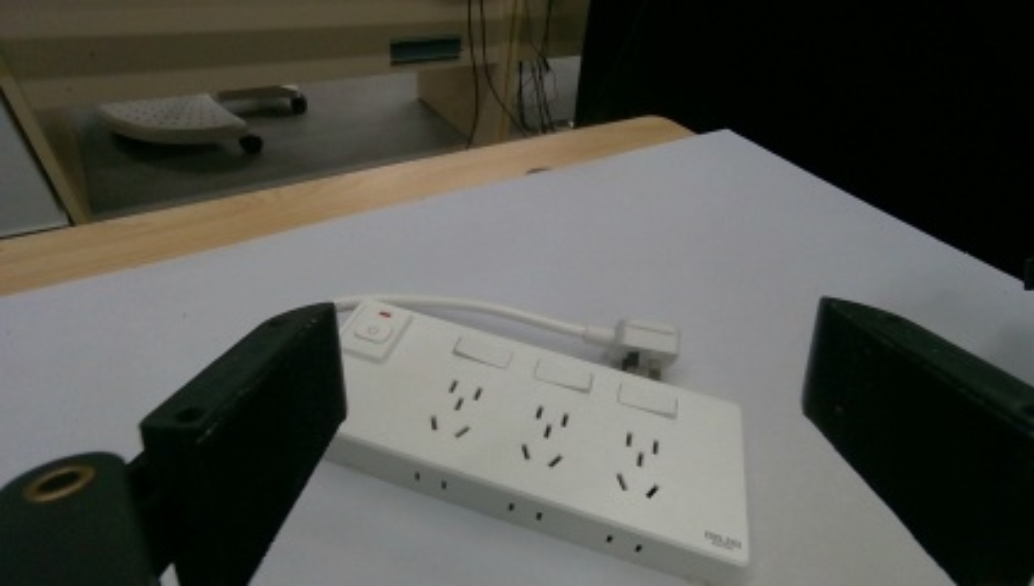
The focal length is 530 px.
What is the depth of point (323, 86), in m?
2.170
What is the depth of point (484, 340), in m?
0.285
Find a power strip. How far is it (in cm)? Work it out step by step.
Position in the image: (584, 450)
Edges: (522, 523), (570, 356)
Span in pixels = sqrt((570 - 522)^2 + (523 - 356)^2) = 174 px
Real span ≈ 8.7 cm
Depth = focal length * real span / span in pixels = 530 * 8.7 / 174 = 26.5 cm
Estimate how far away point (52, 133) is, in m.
1.256
